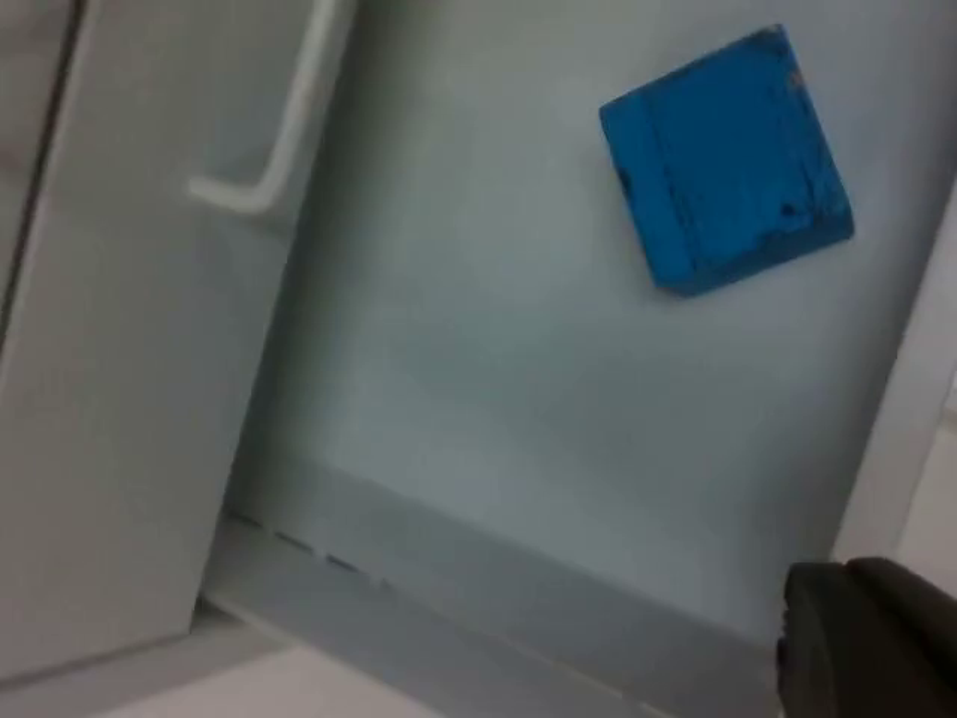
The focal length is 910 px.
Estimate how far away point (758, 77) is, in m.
0.224
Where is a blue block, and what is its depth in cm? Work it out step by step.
Pixel: (733, 187)
Endpoints: (628, 200), (820, 129)
Size in the image = √((820 − 628)² + (200 − 129)²) = 205 px
Actual size ≈ 4.8 cm
Depth = focal length × actual size / size in the image = 910 × 4.8 / 205 = 21.3 cm
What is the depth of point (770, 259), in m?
0.249
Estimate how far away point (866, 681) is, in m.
0.087
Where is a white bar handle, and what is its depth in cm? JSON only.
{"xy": [250, 201], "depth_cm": 21.6}
